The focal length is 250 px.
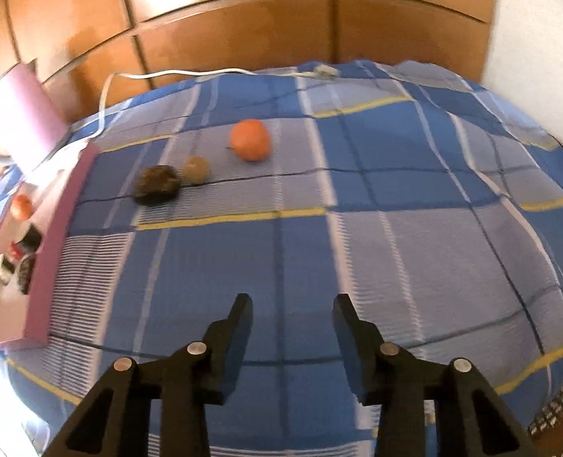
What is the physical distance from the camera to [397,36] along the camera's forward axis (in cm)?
35.9

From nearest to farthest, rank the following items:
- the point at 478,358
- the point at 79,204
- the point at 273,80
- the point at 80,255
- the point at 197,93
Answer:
the point at 478,358 → the point at 80,255 → the point at 79,204 → the point at 273,80 → the point at 197,93

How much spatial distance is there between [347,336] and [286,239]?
96mm

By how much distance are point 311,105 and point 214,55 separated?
27.5cm

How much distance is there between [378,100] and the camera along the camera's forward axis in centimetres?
25.7

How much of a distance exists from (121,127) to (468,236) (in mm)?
484

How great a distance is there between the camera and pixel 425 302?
0.437 feet

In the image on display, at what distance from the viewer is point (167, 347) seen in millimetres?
131

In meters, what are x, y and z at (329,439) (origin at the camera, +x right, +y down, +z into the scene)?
(0.023, 0.107, 0.093)

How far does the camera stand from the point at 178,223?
0.645ft

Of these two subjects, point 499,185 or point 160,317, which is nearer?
point 160,317

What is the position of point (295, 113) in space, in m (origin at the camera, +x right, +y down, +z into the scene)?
(0.016, -0.143, 0.290)

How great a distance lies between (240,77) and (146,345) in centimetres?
37.2

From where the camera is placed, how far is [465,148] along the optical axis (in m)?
0.215

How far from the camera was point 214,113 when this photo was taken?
0.314 meters

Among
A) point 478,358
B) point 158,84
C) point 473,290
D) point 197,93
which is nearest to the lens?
point 478,358

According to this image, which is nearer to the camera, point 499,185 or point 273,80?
point 499,185

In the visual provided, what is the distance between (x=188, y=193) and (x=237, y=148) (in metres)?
0.060

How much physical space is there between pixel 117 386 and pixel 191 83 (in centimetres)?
46.3

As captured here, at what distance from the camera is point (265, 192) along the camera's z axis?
0.209 meters

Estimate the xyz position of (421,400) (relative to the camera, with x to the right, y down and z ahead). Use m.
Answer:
(0.038, 0.047, 0.049)

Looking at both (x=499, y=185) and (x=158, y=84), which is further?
(x=158, y=84)

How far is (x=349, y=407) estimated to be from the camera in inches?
4.01
